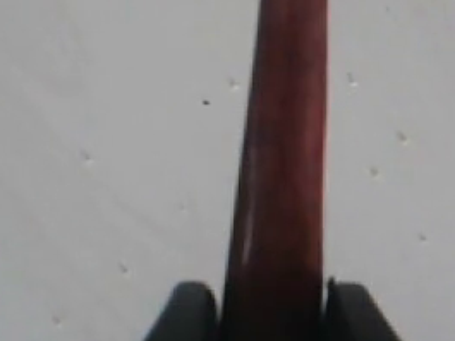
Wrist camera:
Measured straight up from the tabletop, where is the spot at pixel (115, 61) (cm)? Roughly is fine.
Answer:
0 cm
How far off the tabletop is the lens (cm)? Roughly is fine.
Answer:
21 cm
